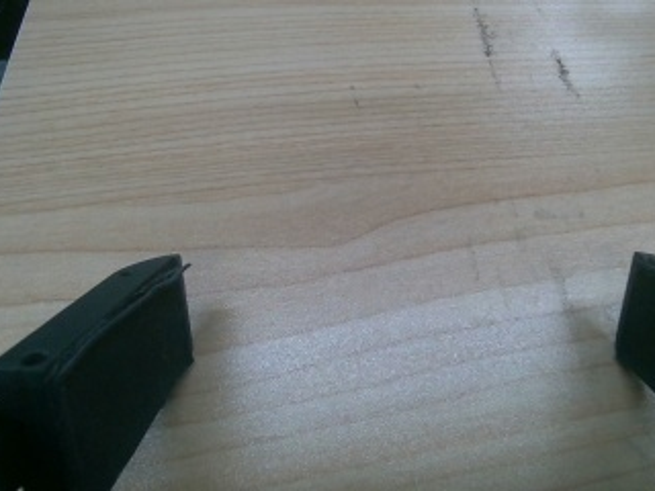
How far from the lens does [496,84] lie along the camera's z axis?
5.40 inches

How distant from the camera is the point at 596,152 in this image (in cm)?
12.5

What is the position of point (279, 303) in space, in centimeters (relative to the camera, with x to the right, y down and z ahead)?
(-1.2, 1.5, 11.3)

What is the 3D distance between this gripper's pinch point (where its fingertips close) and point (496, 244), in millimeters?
29

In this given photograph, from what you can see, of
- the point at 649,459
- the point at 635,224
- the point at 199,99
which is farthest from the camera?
the point at 199,99

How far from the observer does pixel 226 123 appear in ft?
0.446

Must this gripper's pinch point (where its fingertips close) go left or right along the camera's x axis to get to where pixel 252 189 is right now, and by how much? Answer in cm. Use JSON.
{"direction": "left", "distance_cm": 3.8}

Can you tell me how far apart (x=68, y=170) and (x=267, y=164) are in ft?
0.187

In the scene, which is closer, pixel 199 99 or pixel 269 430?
pixel 269 430

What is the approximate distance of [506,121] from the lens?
13.1 cm

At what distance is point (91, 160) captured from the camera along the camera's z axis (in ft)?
0.437

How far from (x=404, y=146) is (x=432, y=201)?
0.78 inches

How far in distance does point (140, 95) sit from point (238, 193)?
0.049 metres

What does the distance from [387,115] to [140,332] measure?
0.095m

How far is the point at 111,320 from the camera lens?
6.7 cm

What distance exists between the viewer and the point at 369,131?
132 mm

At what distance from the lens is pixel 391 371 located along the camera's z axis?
0.104 meters

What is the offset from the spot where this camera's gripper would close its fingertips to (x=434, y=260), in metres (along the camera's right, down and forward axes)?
(0.011, -0.004, 0.002)

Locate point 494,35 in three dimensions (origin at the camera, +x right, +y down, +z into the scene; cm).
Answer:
(5.6, -7.1, 14.6)

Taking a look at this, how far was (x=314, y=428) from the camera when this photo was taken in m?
0.100

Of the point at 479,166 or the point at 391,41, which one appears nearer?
the point at 479,166

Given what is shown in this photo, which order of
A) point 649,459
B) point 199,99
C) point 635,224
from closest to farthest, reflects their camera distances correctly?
point 649,459 < point 635,224 < point 199,99

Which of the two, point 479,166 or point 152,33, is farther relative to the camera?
point 152,33

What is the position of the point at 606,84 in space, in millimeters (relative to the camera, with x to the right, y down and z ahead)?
(89, -51, 135)

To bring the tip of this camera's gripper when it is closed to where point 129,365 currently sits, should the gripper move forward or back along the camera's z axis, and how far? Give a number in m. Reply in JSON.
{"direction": "back", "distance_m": 0.043}

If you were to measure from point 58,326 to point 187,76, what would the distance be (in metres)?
0.104
